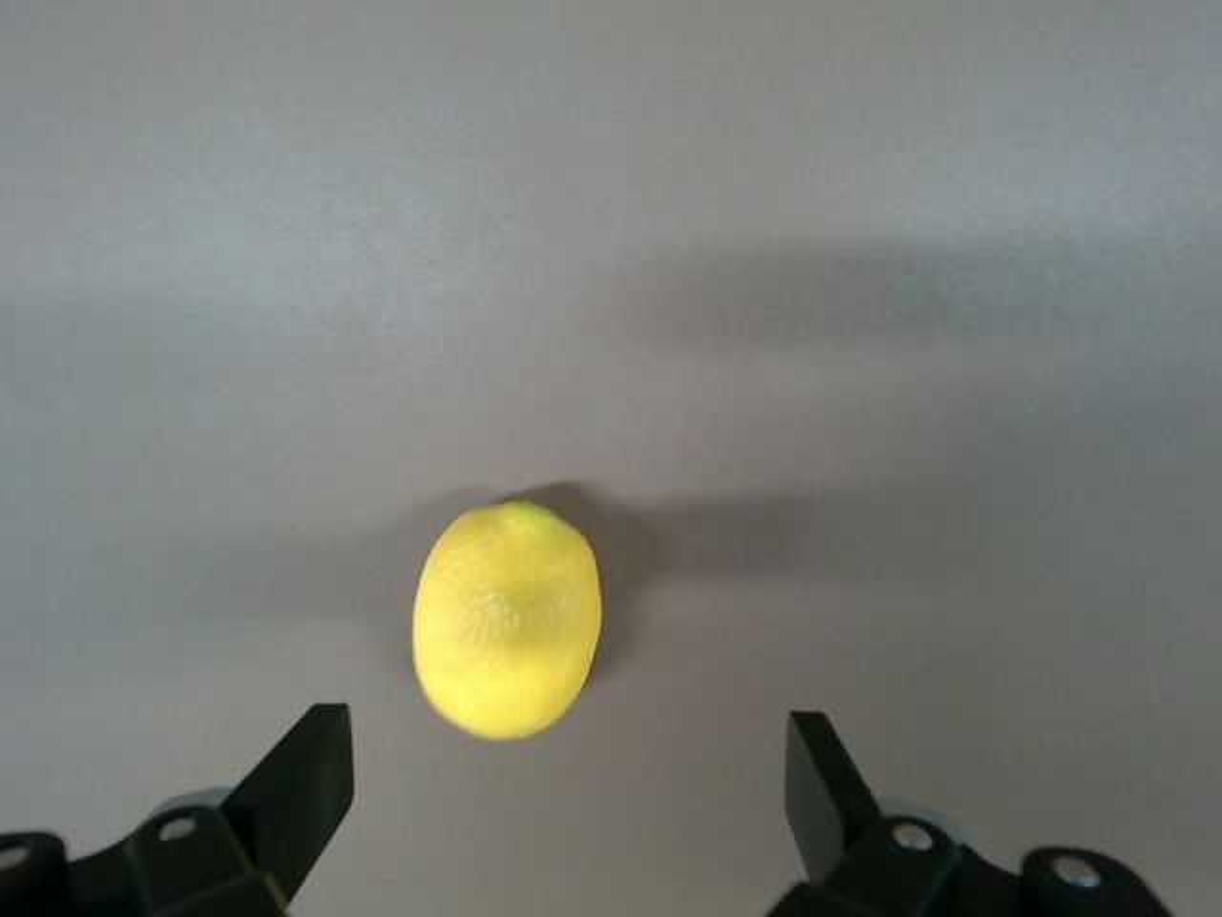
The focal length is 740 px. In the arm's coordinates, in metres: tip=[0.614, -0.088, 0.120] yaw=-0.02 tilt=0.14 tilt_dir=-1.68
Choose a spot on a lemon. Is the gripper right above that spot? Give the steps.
Lemon: at (506, 616)
Where the gripper would land: (587, 607)
Gap right in the image ≈ -0.024 m
Gap up in the image ≈ 0.004 m
Image right, in the arm's axes = (cos(yaw), sin(yaw)) = (cos(-0.02), sin(-0.02)) = (1.000, -0.020)
Image up, in the arm's axes = (-sin(yaw), cos(yaw)) = (0.020, 1.000)
Move = gap right × image right + gap up × image up = -0.024 × (1.000, -0.020) + 0.004 × (0.020, 1.000) = (-0.024, 0.004) m
Target = tip + move = (0.614, -0.088) + (-0.024, 0.004) = (0.590, -0.084) m
Length of the move = √((-0.024)² + 0.004²) = 0.024 m
Lined up (within 0.02 m)? 0.024 ≥ 0.02, so no
